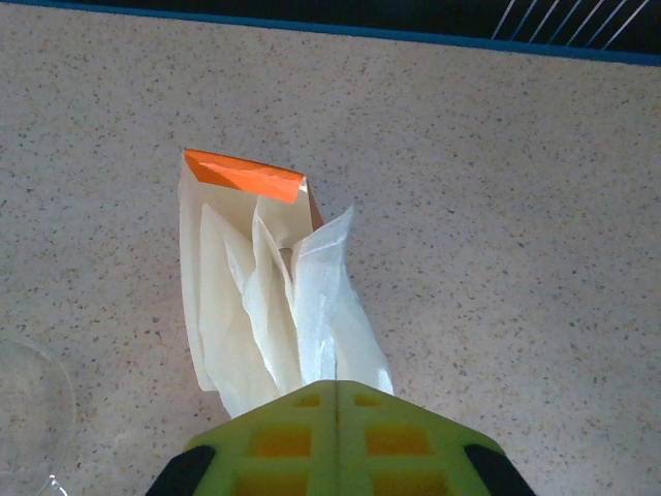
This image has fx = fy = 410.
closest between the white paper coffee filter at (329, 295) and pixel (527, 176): The white paper coffee filter at (329, 295)
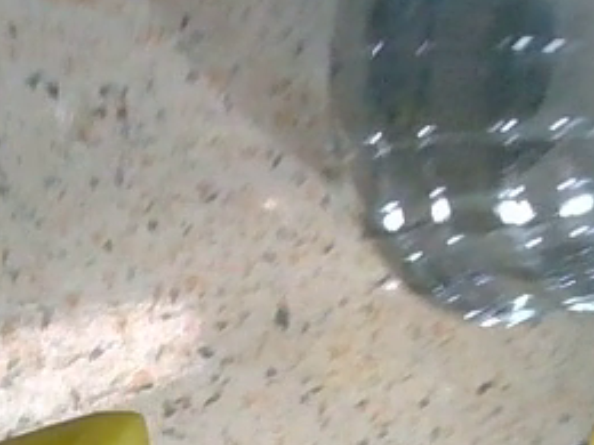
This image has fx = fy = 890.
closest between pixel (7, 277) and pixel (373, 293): Pixel (7, 277)
